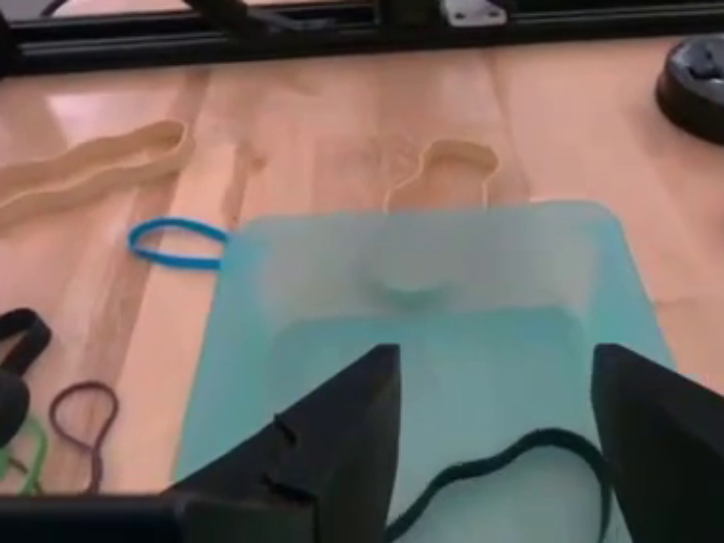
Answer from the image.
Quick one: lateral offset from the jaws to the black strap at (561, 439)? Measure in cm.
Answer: About 4.6cm right, I think.
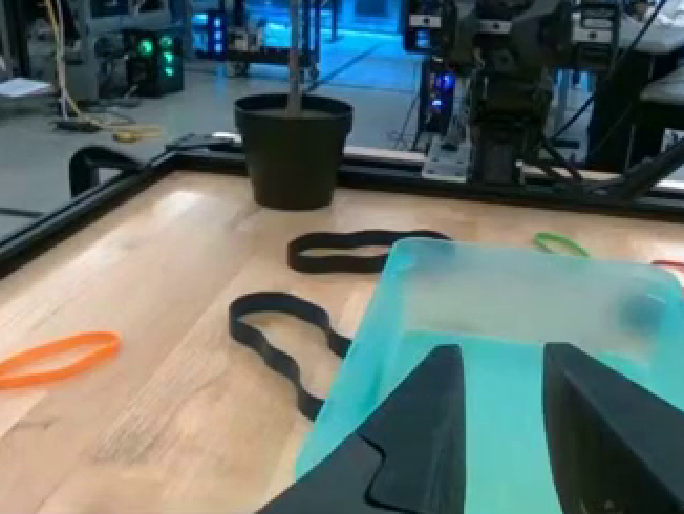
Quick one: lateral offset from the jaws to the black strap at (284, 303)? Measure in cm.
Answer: About 12.0cm left, I think.
